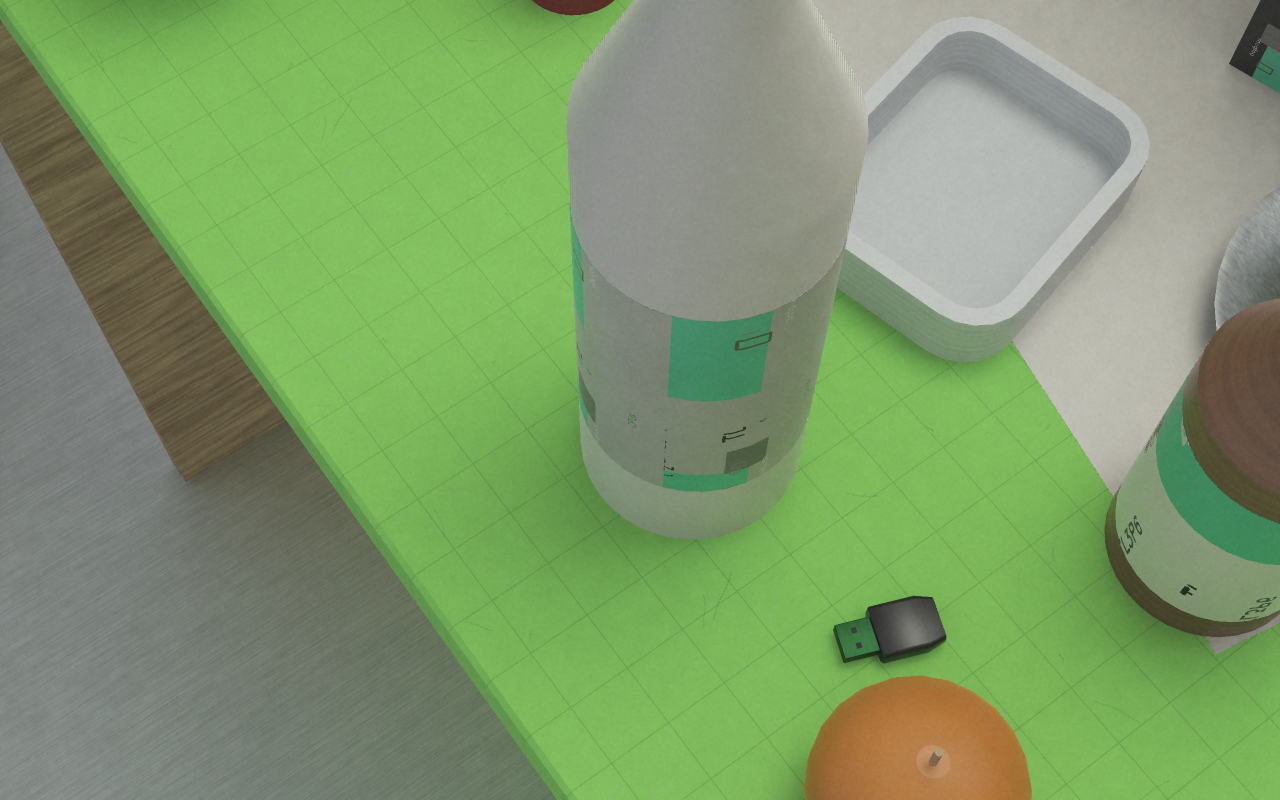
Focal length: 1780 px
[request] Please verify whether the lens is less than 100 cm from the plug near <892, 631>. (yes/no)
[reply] yes
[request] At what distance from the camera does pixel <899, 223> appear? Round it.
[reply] roughly 65 cm
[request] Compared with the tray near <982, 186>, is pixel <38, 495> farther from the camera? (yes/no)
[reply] yes
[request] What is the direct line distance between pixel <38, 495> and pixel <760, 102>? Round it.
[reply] roughly 110 cm
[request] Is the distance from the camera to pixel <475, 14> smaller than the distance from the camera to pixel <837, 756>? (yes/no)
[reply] no
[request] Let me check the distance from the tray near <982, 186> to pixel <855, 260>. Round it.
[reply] roughly 7 cm
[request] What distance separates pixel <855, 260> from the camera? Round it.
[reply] roughly 62 cm
